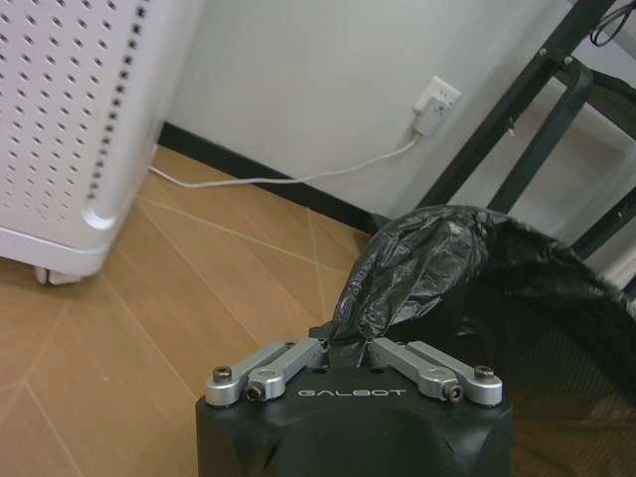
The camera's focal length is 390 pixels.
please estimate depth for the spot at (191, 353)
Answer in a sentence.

The camera sees the spot at (191, 353) at a depth of 53.5 cm.

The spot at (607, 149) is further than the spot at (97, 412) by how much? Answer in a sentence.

The camera's distance to the spot at (607, 149) is greater than its distance to the spot at (97, 412) by 62.3 cm.

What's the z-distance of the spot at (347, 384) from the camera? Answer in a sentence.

The depth of the spot at (347, 384) is 15.8 cm.

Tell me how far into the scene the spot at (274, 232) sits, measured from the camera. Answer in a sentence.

From where the picture was taken, the spot at (274, 232) is about 87.9 cm away.

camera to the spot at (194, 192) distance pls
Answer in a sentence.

In this image, the depth of the spot at (194, 192) is roughly 83.8 cm.

